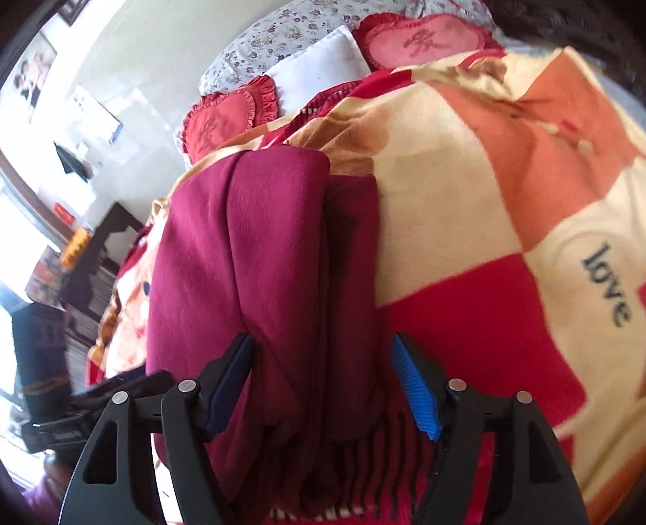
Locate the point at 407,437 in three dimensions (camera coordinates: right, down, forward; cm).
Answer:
(4.2, 8.2, 9.8)

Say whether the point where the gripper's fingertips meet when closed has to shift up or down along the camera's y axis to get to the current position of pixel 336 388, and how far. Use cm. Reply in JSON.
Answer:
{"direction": "down", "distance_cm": 1.9}

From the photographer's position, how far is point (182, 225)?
0.18 m

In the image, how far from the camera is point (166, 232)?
7.74 inches

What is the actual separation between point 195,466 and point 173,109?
1.49 meters

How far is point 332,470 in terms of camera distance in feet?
0.33

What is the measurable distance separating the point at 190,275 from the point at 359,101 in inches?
9.79

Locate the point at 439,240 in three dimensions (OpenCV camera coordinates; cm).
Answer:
(6.7, -1.7, 13.1)

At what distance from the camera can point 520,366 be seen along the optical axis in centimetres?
9.0

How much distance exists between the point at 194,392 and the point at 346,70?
74.4cm

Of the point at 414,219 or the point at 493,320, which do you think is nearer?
the point at 493,320

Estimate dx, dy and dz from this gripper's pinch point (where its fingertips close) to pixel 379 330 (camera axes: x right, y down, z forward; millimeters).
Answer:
(29, -4, 2)

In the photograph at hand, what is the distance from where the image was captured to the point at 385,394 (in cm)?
11.4

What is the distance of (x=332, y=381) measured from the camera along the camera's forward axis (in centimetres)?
11.1

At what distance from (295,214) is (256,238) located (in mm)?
26

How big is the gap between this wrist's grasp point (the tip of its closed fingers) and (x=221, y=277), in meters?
0.07

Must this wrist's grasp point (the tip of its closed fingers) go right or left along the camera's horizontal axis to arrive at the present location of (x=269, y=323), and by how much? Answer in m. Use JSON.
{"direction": "left", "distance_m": 0.026}

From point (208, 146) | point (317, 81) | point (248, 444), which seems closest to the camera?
point (248, 444)

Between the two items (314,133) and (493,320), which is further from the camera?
(314,133)

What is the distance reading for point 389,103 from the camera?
192 mm

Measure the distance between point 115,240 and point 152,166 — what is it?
903 millimetres

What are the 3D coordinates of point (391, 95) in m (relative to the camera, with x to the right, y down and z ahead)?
(0.071, -0.182, 0.204)

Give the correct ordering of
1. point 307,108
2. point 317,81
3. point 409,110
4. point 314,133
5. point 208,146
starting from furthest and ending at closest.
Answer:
point 208,146
point 317,81
point 307,108
point 314,133
point 409,110

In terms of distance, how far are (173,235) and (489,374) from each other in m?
0.24

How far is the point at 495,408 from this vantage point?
2.37 inches

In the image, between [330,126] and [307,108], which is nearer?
[330,126]

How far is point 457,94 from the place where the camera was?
6.64 inches
